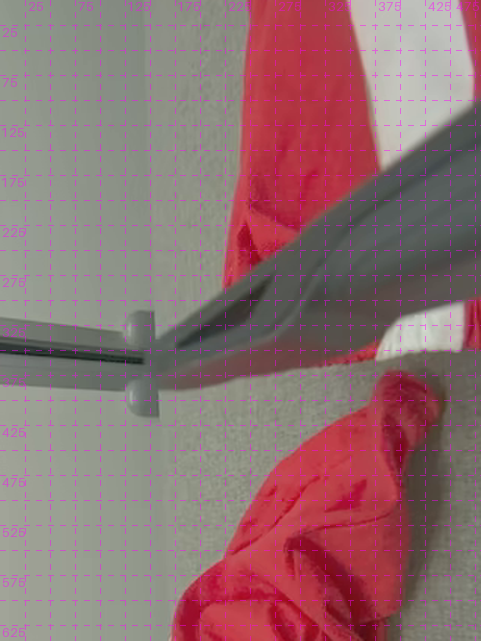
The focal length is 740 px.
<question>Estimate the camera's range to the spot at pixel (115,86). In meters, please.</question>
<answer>The spot at pixel (115,86) sits about 0.858 metres away.</answer>
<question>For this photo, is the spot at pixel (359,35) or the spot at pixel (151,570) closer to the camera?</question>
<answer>The closer one is the spot at pixel (359,35).</answer>
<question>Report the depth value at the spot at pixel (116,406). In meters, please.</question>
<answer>Its depth is about 0.765 metres.</answer>
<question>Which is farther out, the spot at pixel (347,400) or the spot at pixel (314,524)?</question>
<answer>The spot at pixel (347,400) is the more distant one.</answer>
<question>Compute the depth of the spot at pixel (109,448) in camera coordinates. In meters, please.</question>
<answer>The spot at pixel (109,448) sits about 0.747 metres away.</answer>
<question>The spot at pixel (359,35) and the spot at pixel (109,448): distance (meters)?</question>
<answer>Roughly 0.556 metres in a straight line.</answer>
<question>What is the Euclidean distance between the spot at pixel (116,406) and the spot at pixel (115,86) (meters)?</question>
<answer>Close to 0.343 metres.</answer>
